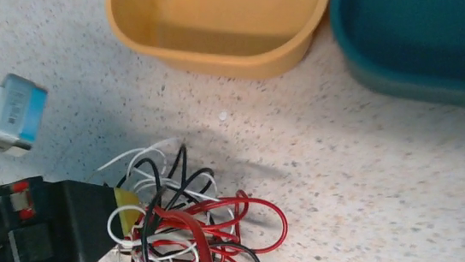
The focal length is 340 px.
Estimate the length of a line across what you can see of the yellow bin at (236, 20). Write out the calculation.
True size ≈ 15.0 cm
Edges: (109, 21), (318, 21)
Size in pixels = 318 - 109 = 209 px
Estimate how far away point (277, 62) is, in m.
0.226
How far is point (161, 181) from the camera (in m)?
0.292
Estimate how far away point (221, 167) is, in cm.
28.3
